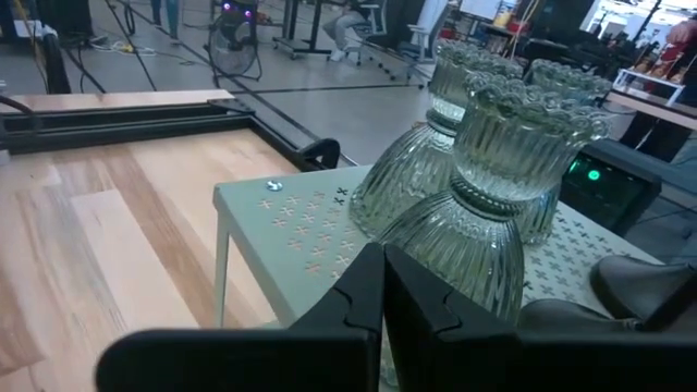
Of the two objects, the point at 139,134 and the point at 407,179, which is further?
the point at 139,134

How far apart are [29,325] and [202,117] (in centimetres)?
37.4

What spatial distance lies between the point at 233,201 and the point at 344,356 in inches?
5.90

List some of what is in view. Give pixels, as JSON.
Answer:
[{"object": "green holders", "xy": [496, 163]}]

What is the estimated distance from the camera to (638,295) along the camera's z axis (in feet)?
0.535

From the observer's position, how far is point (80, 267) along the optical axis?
29.8 centimetres

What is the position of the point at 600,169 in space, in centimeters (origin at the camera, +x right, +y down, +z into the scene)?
(97.9, -11.3, 137.5)

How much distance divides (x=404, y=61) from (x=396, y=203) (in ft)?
16.573

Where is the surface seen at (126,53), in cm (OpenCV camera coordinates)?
(-202.5, -131.0, 318.6)

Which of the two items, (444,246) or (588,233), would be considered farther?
(588,233)

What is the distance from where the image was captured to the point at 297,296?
132mm

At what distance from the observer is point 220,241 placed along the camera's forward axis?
0.648 feet

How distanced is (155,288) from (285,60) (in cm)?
435.7

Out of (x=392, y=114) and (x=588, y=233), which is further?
(x=392, y=114)

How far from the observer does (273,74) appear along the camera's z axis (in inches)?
145.29

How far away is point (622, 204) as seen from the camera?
132.2 cm

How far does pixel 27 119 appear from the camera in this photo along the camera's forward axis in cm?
43.4

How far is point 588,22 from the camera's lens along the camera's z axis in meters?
2.433
